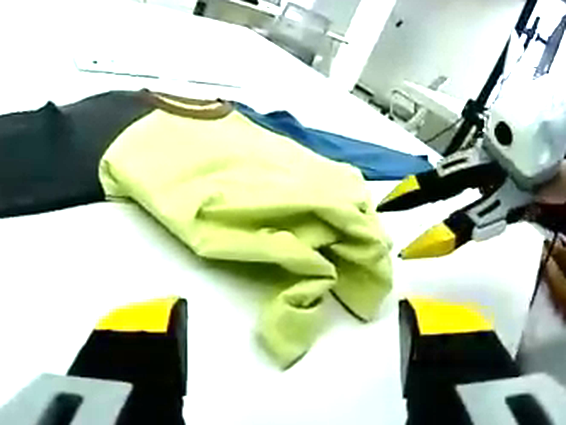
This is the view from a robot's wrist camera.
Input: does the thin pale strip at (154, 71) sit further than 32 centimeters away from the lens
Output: yes
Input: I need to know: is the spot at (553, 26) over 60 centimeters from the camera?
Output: yes
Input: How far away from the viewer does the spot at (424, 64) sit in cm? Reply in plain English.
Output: I'd estimate 434.2 centimeters.
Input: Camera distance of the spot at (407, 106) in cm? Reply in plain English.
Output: Roughly 290.0 centimeters from the viewpoint.
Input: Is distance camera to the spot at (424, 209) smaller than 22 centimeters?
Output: no
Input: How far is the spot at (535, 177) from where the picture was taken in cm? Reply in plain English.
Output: 25.5 centimeters.
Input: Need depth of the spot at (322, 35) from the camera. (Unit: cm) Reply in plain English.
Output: It's about 269.8 centimeters away.
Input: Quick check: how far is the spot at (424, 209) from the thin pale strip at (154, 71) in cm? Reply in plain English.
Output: About 45.6 centimeters, straight-line.
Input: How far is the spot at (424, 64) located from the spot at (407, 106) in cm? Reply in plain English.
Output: It comes to 198.7 centimeters.
